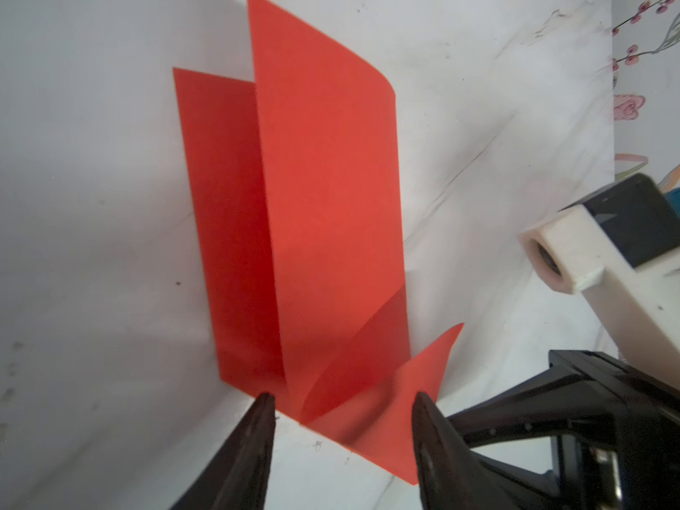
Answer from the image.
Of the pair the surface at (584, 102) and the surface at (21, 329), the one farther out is the surface at (584, 102).
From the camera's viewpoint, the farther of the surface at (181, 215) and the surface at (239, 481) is the surface at (181, 215).
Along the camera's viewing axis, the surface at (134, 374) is 8.8 centimeters out.
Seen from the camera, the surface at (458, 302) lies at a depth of 19.5 centimeters.
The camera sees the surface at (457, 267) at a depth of 19.3 centimeters.
